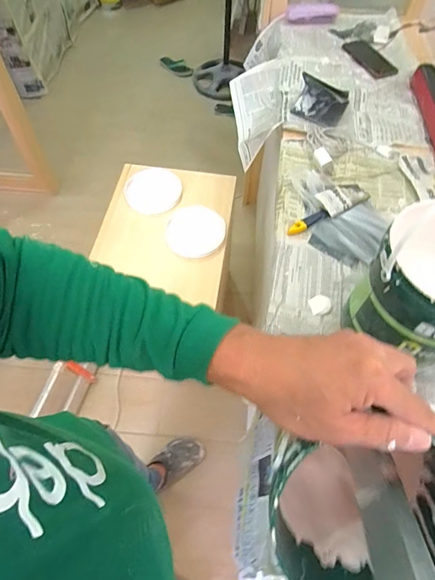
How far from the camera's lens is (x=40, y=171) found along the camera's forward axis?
196.7cm

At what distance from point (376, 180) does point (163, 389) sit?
3.380 ft

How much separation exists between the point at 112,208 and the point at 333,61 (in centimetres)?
75.1

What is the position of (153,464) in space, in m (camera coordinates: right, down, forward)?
(-0.211, 0.573, 1.240)

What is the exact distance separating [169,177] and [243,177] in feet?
2.868

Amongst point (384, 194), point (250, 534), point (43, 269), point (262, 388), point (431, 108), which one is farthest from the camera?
point (431, 108)

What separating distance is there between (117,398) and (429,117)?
1.305 m

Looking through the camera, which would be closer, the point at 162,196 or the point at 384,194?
the point at 384,194

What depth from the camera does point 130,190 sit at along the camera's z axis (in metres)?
1.197

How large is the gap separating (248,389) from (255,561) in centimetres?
37.2

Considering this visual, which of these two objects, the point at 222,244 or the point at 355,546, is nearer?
the point at 355,546

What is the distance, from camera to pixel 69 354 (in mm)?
322

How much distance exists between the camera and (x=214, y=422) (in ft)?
4.422

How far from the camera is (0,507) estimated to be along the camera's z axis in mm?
198

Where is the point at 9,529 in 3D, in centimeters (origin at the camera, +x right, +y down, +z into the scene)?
(-10.9, 12.6, 19.8)

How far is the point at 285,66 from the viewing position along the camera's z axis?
1019 millimetres

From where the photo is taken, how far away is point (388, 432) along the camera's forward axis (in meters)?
0.260

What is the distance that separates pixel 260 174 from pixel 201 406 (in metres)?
1.123

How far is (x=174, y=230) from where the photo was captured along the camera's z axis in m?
1.089

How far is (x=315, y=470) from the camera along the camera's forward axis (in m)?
0.482

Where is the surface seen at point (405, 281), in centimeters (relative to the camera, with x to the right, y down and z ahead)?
(21.6, -0.9, 43.4)

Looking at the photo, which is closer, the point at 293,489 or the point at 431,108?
the point at 293,489

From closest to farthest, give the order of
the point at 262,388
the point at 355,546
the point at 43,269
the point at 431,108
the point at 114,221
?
the point at 262,388 → the point at 43,269 → the point at 355,546 → the point at 431,108 → the point at 114,221
